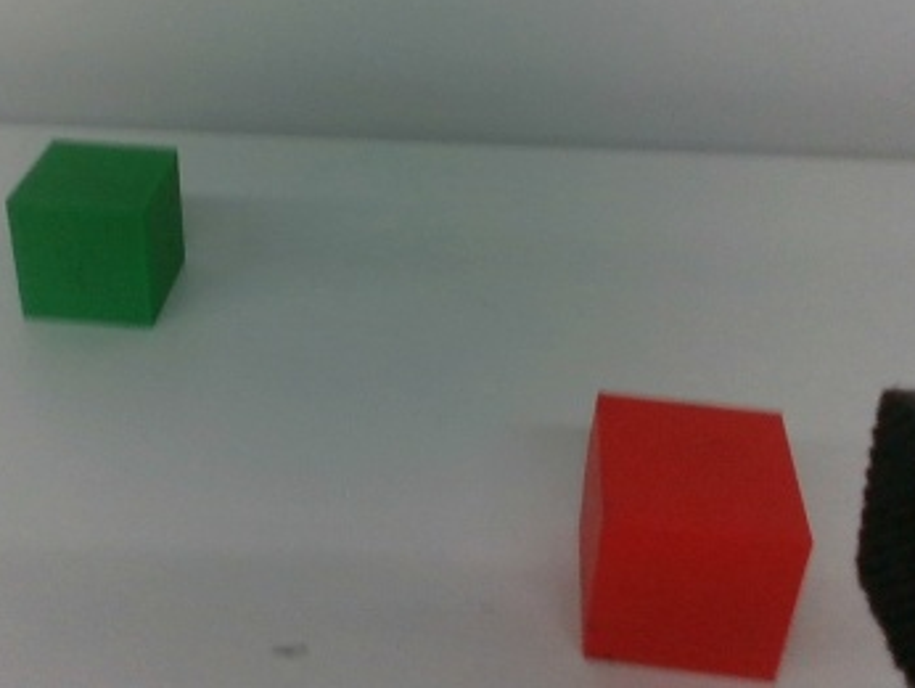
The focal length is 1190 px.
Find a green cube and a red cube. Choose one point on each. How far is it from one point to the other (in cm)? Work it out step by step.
Green cube: pixel (96, 231), depth: about 42.5 cm
Red cube: pixel (694, 535), depth: about 28.8 cm
Gap across the image: about 18.7 cm
Depth gap = 42.5 - 28.8 = 13.7 cm
Straight-line distance = sqrt(gap across the image^2 + depth gap^2) = sqrt(18.7^2 + 13.7^2) = 23.2 cm
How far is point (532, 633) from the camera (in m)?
0.33
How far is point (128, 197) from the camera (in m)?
0.43
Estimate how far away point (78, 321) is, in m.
0.45
